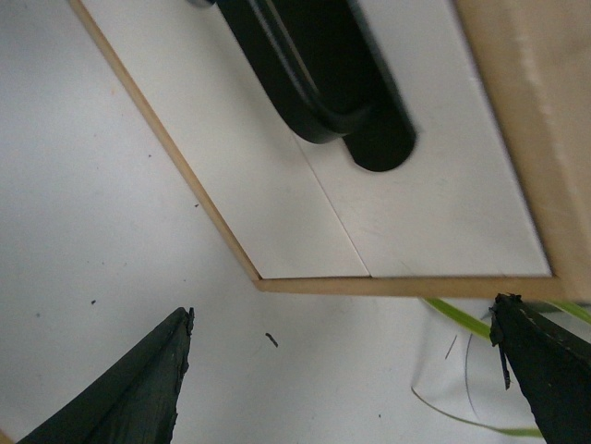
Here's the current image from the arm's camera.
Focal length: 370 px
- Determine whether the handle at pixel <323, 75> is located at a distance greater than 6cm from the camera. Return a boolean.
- true
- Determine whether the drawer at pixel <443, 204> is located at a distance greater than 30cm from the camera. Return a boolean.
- false
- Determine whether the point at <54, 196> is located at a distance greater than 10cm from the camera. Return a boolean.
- true
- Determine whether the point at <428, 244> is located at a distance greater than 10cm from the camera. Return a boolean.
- true
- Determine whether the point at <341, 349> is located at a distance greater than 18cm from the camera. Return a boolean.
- true
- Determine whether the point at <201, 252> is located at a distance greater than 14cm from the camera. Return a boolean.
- true
